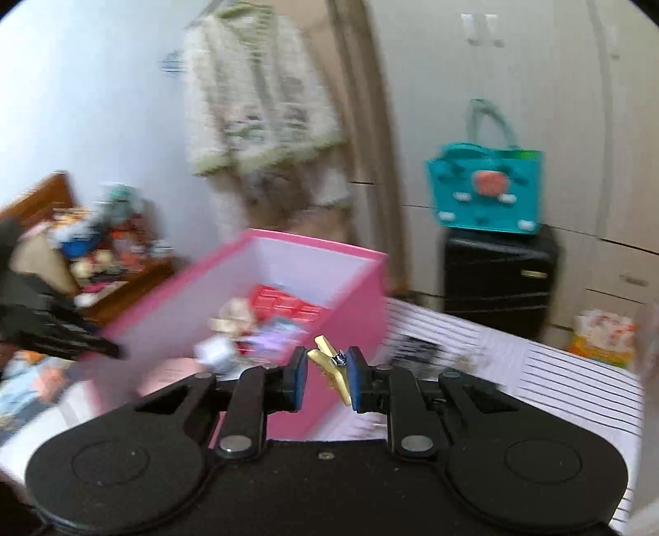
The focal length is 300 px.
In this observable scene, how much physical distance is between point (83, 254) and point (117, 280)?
22.2 centimetres

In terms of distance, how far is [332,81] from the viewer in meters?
1.017

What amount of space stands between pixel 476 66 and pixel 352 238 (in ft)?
3.238

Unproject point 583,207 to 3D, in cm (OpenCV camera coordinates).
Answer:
(75.6, -23.1, 64.2)

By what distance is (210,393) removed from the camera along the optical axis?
82 millimetres

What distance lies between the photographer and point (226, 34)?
74.0 centimetres

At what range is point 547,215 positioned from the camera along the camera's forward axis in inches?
29.17

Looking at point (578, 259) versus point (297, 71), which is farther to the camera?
point (297, 71)

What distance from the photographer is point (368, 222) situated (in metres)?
1.364

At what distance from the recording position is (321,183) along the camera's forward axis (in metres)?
1.258

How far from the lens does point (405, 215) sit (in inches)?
42.76

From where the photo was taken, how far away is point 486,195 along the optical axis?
0.676 meters

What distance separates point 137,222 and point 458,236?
1.315 metres

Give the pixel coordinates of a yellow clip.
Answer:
[332,365]

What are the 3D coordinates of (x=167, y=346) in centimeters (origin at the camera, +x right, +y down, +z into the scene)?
(-20.0, 7.6, 34.5)

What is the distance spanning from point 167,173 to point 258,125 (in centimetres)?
71.0

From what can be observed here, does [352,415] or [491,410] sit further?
[352,415]

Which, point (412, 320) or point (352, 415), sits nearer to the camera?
point (352, 415)
